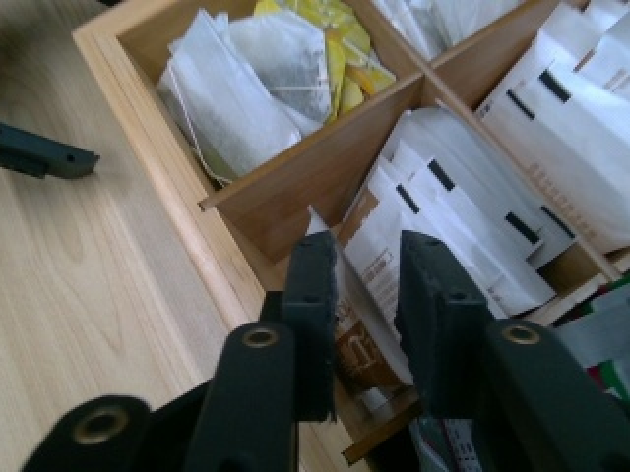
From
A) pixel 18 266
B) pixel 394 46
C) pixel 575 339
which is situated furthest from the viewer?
pixel 18 266

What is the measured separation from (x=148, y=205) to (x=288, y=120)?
0.335 ft

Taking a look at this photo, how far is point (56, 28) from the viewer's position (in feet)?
0.805

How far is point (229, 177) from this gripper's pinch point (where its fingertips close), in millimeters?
55

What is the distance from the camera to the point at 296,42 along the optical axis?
5.15 inches

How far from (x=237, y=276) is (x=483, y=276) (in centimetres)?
6.4

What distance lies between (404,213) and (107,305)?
0.139 meters

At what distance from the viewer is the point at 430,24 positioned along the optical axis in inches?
5.52

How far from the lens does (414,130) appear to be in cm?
12.1

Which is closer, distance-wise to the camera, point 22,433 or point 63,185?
point 22,433

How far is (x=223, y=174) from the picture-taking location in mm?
141

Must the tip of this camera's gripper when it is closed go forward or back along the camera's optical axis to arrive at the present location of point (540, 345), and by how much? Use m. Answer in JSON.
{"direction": "back", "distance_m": 0.050}

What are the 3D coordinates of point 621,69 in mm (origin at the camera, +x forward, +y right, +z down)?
(111, 82, -45)

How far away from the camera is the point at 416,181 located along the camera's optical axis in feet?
0.400

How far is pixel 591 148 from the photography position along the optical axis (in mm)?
103

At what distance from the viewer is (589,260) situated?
9.5cm

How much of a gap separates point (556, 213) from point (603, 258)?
0.014 meters

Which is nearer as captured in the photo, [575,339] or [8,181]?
[575,339]

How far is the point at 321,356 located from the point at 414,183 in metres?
0.067

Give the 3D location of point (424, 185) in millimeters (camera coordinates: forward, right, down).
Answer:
(121, 31, -14)

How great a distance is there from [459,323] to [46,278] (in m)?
0.194

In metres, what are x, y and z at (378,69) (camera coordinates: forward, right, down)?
(0.131, 0.020, -0.051)

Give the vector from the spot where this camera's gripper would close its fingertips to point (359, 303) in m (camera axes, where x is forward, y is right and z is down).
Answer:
(0.024, 0.001, 0.015)

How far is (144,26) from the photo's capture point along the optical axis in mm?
137

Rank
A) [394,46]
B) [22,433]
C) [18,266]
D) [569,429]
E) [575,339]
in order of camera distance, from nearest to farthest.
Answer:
[569,429]
[575,339]
[394,46]
[22,433]
[18,266]

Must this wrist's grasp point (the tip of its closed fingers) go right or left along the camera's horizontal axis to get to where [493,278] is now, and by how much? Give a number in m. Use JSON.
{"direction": "right", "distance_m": 0.034}

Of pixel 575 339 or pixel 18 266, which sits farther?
pixel 18 266
